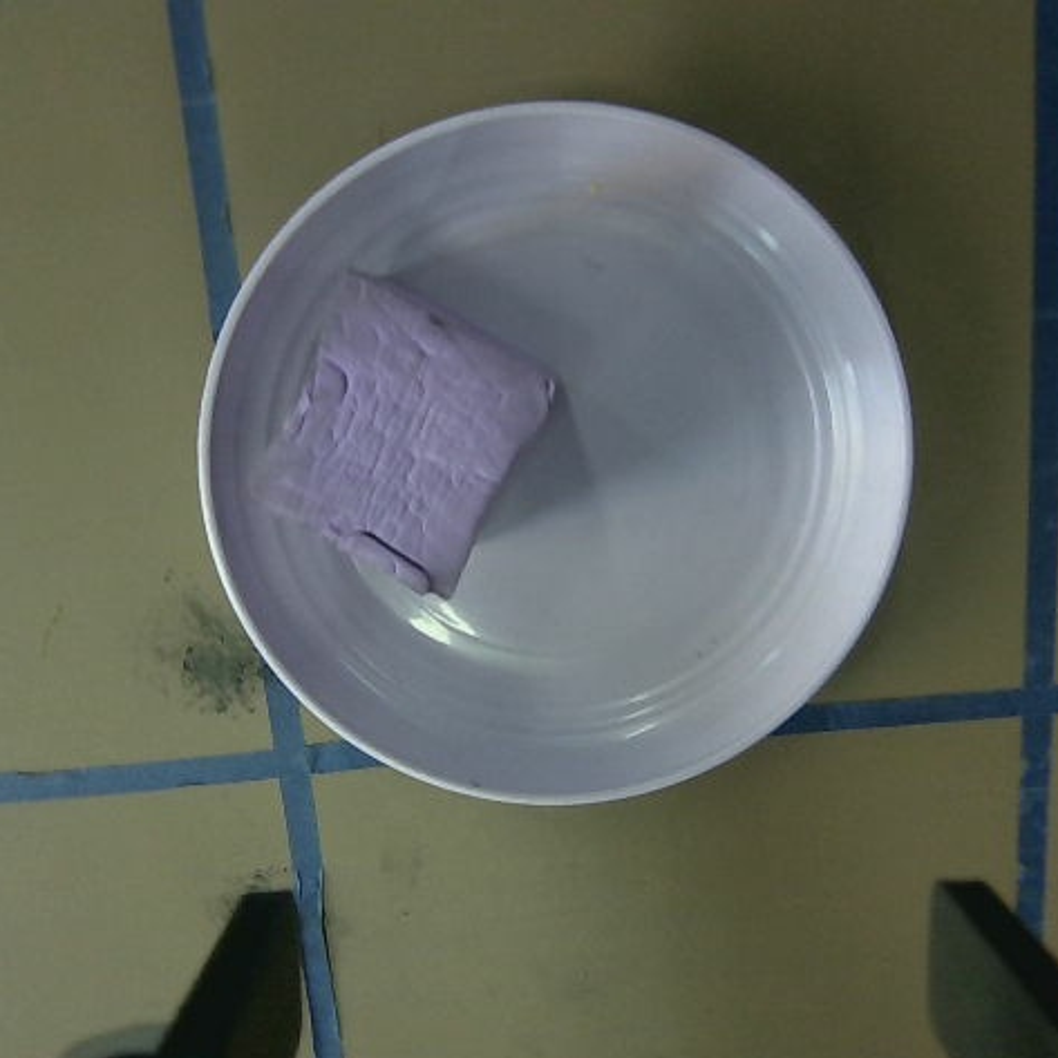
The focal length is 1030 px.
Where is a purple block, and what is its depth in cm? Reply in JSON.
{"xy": [408, 430], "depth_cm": 27.1}
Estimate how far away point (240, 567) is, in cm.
29.9
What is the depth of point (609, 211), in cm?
29.4
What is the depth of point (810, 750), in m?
0.337
